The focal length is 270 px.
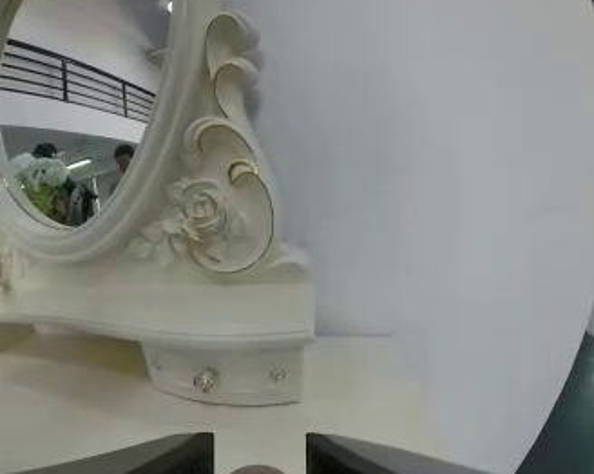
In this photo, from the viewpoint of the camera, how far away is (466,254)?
35.4 cm

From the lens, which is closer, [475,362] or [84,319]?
[84,319]

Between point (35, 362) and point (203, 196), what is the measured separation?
37.3 cm

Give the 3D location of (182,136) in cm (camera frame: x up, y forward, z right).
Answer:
(12.0, 29.9, -12.8)

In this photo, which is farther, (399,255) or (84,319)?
(399,255)

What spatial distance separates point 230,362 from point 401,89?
35.8 cm

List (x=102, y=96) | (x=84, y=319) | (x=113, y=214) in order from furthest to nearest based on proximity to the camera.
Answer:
(x=102, y=96) > (x=113, y=214) > (x=84, y=319)

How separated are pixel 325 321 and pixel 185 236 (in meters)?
0.217

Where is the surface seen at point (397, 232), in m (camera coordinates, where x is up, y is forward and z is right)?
(0.008, 0.348, 0.128)

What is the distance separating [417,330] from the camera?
0.370 meters

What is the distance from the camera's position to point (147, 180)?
311 mm

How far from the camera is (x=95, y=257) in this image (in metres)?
0.340

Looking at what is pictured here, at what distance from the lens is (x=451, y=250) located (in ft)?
1.157

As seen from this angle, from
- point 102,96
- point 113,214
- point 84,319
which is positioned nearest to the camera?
point 84,319

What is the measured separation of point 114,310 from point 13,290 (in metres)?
0.347

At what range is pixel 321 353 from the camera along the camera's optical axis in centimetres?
32.8

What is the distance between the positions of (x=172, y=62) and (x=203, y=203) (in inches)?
6.51

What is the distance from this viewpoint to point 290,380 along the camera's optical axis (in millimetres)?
235

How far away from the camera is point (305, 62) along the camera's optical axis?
12.14 inches

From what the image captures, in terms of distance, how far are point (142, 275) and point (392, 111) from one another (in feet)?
1.268

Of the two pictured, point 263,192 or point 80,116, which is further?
point 80,116

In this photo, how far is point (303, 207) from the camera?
33.9 cm

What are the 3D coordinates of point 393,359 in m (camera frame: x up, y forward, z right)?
(-0.151, 0.321, 0.128)
